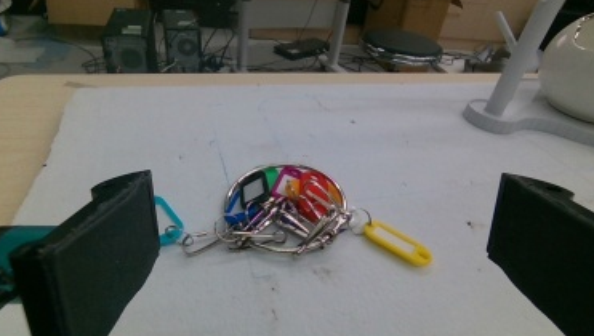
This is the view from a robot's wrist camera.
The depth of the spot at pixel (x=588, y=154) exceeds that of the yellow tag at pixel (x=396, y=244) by six inches.
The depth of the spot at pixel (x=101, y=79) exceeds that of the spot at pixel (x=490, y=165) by three inches.
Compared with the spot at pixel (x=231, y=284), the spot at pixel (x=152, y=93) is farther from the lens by seven inches.
